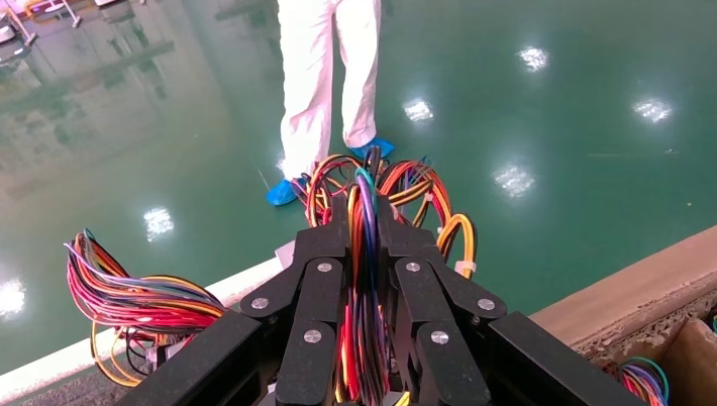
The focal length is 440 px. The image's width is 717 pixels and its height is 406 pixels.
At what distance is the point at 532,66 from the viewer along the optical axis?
2383 millimetres

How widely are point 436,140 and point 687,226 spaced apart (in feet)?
3.273

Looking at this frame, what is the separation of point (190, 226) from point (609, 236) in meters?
1.692

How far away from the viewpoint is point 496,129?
2041 mm

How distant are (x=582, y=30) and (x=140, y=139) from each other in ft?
8.887

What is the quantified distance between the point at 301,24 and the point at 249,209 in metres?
0.840

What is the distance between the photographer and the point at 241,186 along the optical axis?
84.74 inches

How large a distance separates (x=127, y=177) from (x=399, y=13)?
2256 millimetres

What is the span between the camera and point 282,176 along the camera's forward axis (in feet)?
7.083

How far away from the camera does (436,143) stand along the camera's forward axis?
80.95 inches

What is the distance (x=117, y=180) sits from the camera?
2426 mm

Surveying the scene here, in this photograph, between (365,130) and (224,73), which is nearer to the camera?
(365,130)

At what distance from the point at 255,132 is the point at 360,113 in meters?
0.820

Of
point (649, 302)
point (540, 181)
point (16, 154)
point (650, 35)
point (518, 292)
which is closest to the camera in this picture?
point (649, 302)

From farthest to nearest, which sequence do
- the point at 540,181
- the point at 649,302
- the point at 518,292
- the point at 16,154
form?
the point at 16,154, the point at 540,181, the point at 518,292, the point at 649,302

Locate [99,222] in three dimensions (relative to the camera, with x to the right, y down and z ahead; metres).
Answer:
(-1.325, 0.100, 2.170)

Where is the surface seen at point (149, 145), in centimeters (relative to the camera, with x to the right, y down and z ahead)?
(-128.5, -35.2, 263.9)

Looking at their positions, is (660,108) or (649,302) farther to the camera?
(660,108)

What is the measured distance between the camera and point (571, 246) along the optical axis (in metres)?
1.496

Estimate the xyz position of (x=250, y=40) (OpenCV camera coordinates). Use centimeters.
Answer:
(-91.1, -136.8, 367.6)

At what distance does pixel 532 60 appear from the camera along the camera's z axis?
242.9 centimetres

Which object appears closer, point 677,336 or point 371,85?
point 677,336

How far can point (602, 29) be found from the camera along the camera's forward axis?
2.512m
